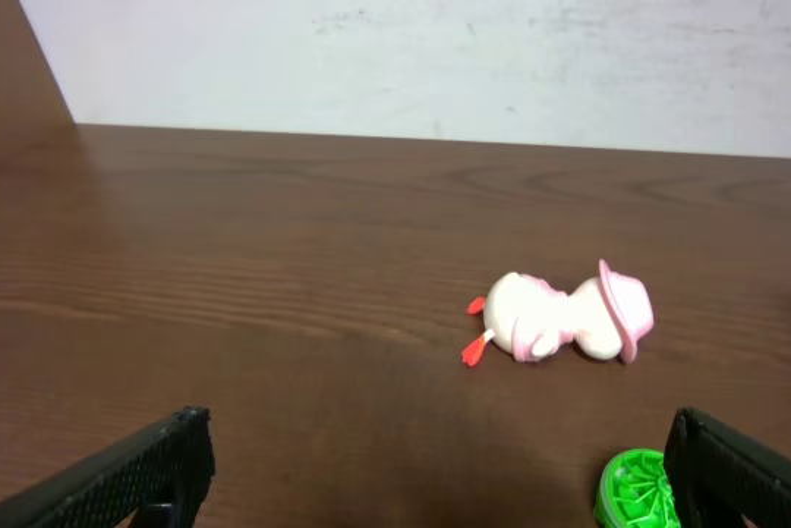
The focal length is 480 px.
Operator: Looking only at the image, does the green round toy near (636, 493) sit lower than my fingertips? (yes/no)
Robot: yes
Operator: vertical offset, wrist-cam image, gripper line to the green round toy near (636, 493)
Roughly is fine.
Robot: down by 12 centimeters
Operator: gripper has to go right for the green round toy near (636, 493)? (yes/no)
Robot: yes
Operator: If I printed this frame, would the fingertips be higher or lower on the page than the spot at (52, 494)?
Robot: higher
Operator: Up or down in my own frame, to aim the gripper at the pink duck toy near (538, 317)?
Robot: down
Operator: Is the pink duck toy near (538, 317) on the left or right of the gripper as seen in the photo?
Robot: right
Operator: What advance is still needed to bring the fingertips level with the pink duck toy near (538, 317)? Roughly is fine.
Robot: approx. 18 centimeters
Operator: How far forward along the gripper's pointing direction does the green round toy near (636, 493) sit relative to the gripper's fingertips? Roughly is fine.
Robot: approx. 8 centimeters
